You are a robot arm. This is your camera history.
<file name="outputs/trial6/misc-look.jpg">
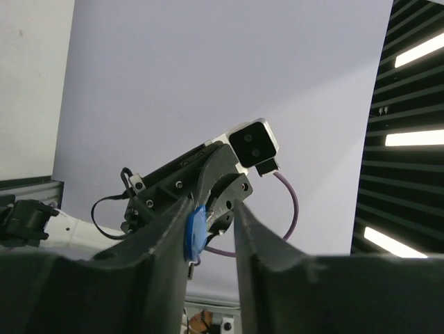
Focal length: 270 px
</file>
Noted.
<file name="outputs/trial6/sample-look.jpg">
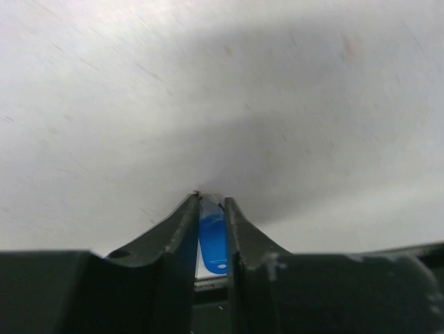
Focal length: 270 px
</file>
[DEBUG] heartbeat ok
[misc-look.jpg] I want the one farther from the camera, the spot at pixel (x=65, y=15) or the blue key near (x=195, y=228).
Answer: The spot at pixel (x=65, y=15)
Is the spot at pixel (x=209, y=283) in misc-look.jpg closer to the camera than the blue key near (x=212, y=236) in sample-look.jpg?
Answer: No
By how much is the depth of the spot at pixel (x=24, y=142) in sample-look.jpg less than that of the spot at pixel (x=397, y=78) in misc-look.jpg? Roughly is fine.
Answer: 2129 mm
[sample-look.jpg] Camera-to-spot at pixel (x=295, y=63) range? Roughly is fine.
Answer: 127 mm
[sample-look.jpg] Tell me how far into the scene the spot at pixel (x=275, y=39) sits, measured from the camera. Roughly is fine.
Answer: 122 mm
